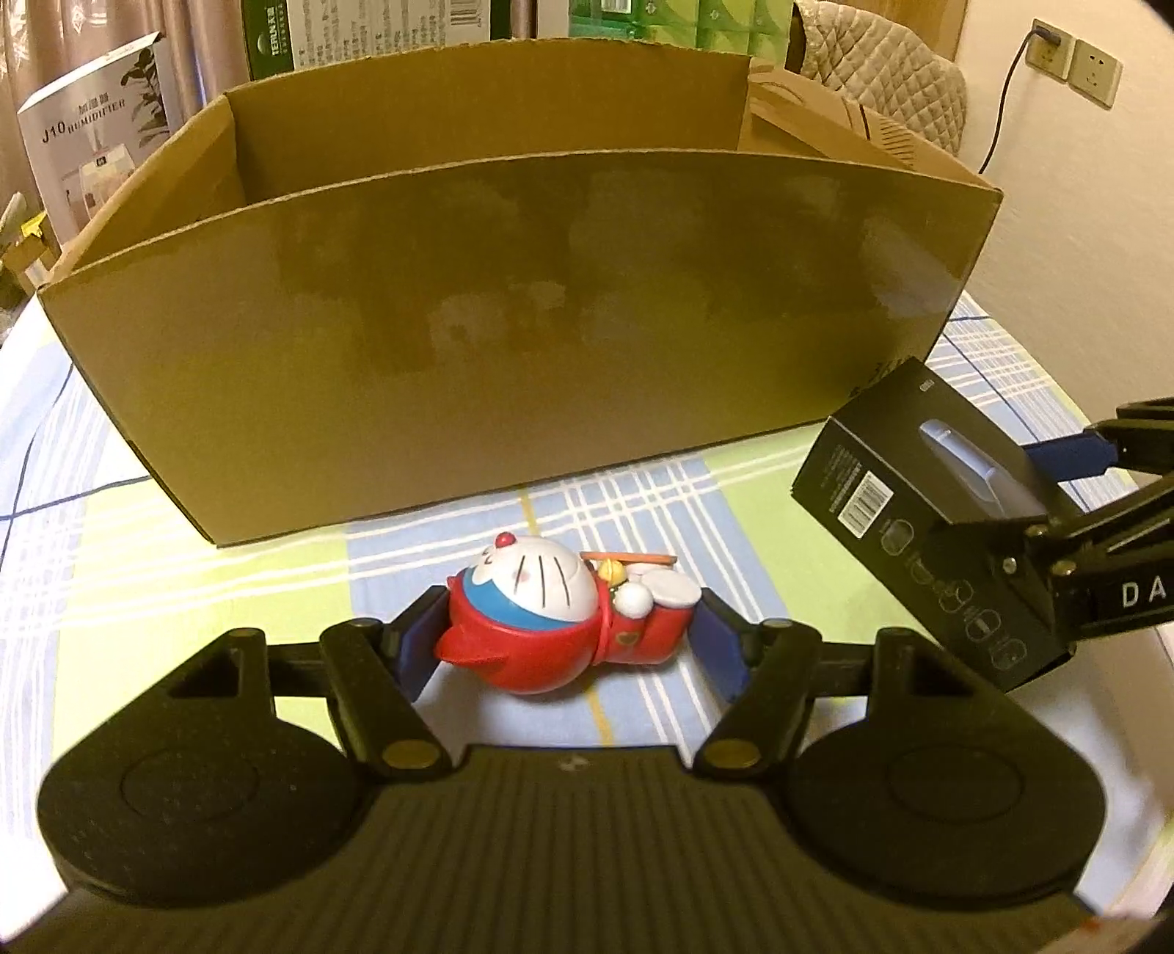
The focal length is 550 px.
Edge to edge, the toy at <532, 614> spans 0.035 metres.
Judging from the image, the toy at <532, 614> is about 0.060 metres long.
